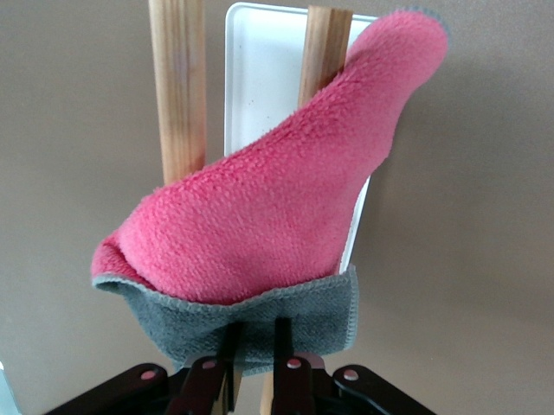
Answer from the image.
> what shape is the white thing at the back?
it looks like a rectangle with rounded corners.
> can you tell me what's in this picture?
a fuzzy pink cloth with a grey-blue underside is draped over wooden bars, with a white tray behind it and black gripper fingers at the bottom.
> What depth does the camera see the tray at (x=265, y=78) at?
Roughly 22.1 cm.
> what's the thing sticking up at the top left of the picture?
it's a light wooden stick or bar.
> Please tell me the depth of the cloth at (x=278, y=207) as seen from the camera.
Roughly 11.7 cm.
